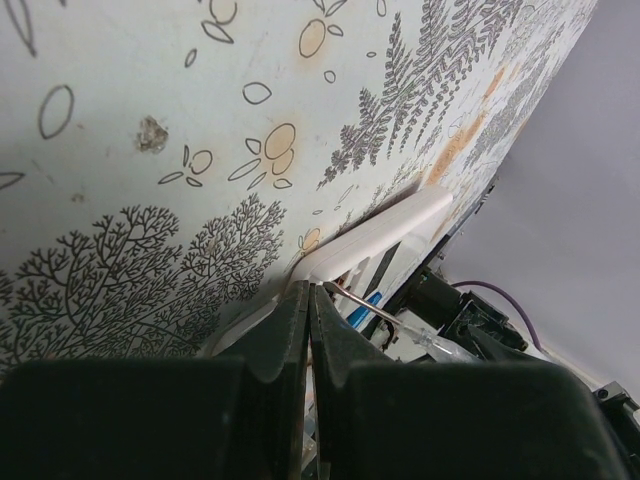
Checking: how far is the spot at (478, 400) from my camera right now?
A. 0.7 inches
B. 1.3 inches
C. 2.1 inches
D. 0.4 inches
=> B
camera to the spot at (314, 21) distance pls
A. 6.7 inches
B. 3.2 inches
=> B
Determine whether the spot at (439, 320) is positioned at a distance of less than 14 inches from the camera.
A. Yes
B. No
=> B
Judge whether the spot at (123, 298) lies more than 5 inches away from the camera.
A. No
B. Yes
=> A
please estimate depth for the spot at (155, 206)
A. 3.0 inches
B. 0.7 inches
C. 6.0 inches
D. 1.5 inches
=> A
